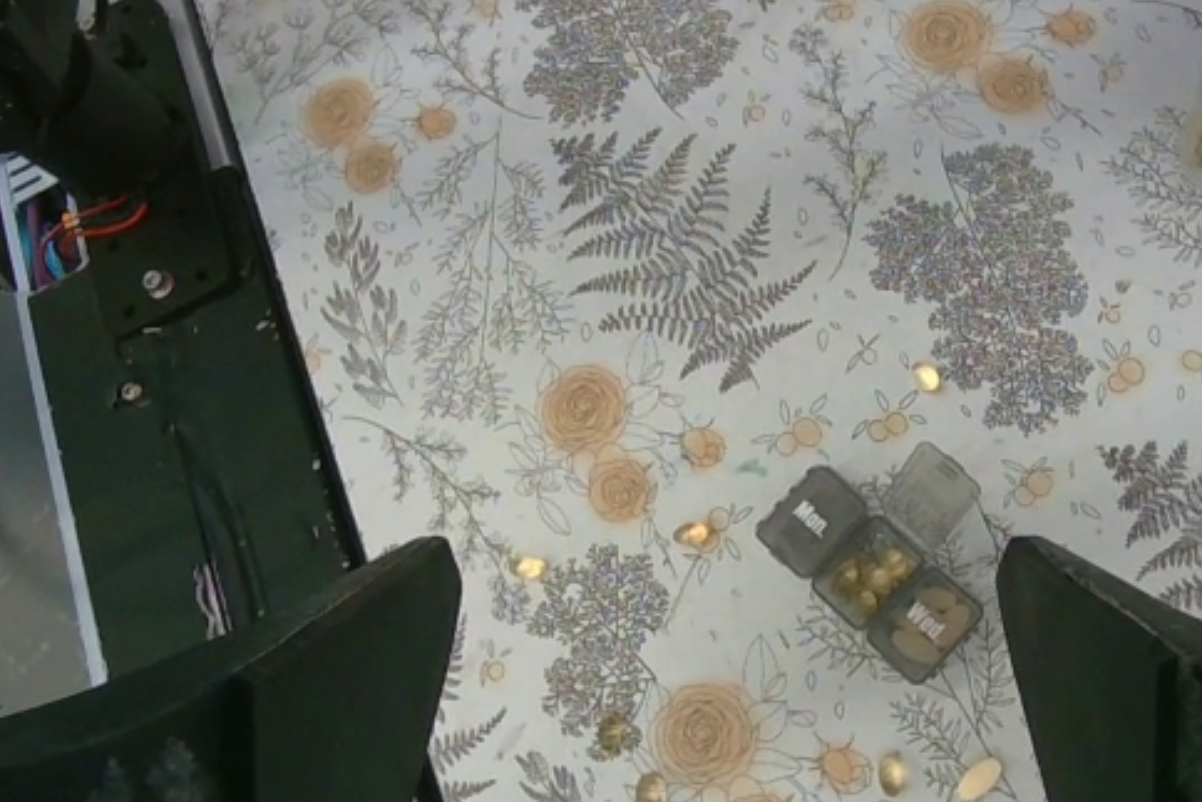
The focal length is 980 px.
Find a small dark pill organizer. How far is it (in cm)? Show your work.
Position in the image: (825, 535)
Edges: (820, 467), (982, 618)
Apparent size = √((982 − 820)² + (618 − 467)²) = 221 px
True size ≈ 8.2 cm
Depth = focal length × true size / apparent size = 980 × 8.2 / 221 = 36.4 cm
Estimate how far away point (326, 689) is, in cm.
10.4
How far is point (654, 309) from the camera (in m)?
0.433
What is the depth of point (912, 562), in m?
0.366
